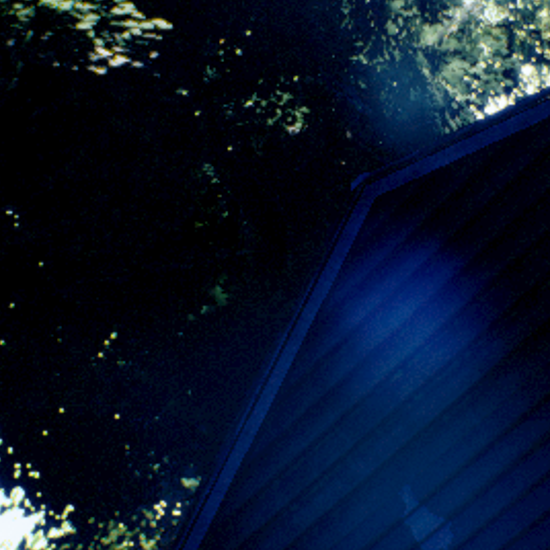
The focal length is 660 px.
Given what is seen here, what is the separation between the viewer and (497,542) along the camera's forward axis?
5863mm

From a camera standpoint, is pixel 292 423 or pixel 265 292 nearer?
pixel 292 423

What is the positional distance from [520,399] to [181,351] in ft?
54.1

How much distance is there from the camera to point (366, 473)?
6446 mm

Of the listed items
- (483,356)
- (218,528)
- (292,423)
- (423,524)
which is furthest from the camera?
(218,528)

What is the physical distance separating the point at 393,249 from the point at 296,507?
2.71 meters

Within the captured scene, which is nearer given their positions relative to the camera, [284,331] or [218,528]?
[284,331]

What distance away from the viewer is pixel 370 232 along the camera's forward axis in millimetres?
6264

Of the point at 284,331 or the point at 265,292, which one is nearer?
the point at 284,331

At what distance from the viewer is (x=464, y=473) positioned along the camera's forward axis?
5.97 meters

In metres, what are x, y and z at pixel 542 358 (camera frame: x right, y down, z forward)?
(2.35, 0.72, 5.54)

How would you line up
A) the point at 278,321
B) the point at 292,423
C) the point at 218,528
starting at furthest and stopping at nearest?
the point at 278,321 > the point at 218,528 > the point at 292,423

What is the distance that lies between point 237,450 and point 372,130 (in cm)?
2224

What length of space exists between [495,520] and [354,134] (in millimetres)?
19400

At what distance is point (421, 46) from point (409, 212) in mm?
14843

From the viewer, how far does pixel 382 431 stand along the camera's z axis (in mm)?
6336

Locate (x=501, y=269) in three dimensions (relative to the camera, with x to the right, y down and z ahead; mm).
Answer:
(2040, -50, 5659)

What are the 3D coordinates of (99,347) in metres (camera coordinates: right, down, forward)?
(-5.63, 2.25, 24.42)

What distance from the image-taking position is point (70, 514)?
28.2 m

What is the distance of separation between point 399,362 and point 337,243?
4.27 ft

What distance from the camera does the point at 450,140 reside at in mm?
5210

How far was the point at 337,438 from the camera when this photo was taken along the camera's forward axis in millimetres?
6568

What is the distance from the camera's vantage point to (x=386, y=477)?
6.34 meters
